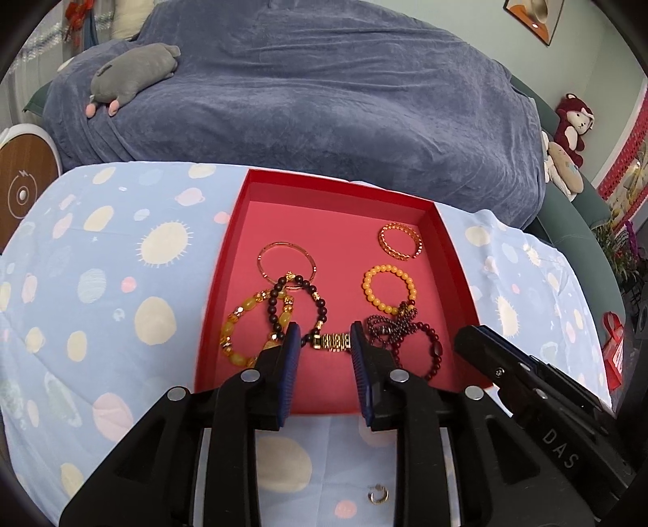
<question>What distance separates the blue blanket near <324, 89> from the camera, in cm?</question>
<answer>76.4 centimeters</answer>
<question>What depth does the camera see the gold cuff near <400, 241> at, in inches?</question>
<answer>12.4 inches</answer>
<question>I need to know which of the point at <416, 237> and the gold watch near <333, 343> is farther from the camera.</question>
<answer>the point at <416, 237></answer>
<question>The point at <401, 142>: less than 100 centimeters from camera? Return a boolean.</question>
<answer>true</answer>
